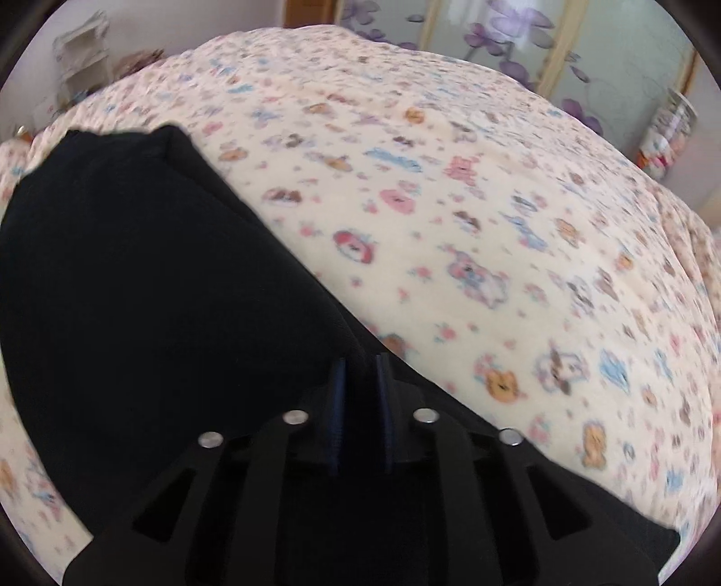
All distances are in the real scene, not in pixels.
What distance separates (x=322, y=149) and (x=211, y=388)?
19.6 cm

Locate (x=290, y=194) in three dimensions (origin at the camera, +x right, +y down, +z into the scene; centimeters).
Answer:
(-4.7, -6.7, 17.5)

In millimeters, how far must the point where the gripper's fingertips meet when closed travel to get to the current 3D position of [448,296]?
60

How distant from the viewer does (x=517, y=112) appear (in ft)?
1.523

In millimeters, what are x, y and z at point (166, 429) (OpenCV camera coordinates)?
(-82, 58, 86)

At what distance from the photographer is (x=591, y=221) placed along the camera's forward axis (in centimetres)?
22.3

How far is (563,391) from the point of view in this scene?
4.78 inches

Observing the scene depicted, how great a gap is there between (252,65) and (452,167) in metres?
0.458

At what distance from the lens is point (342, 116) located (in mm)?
254

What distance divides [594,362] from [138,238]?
0.983ft

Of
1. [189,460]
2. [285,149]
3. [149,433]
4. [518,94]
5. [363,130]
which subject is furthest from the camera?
[518,94]

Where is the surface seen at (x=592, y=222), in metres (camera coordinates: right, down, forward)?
(0.262, -0.080, 0.223)

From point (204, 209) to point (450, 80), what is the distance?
0.701 m

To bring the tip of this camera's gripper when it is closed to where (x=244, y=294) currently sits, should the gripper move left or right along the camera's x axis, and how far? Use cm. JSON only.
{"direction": "left", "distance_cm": 5.4}

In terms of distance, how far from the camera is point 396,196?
0.601ft

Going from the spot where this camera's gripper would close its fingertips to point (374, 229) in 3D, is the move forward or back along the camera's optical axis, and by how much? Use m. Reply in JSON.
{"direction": "forward", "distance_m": 0.034}

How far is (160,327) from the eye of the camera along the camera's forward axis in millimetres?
107

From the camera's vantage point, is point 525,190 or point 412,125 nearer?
point 525,190

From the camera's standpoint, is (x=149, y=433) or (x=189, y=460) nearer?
(x=189, y=460)

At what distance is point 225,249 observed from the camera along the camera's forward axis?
131 mm

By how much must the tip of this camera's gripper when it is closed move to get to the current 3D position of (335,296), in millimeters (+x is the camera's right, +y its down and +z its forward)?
(-13, -35, 10)

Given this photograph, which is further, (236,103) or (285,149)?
(236,103)

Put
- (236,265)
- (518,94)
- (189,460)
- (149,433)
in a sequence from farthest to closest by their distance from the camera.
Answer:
1. (518,94)
2. (236,265)
3. (149,433)
4. (189,460)

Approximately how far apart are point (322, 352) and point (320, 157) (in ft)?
0.523

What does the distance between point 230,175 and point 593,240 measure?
1.110 ft

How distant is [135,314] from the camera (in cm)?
10.5

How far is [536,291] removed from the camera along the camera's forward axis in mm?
155
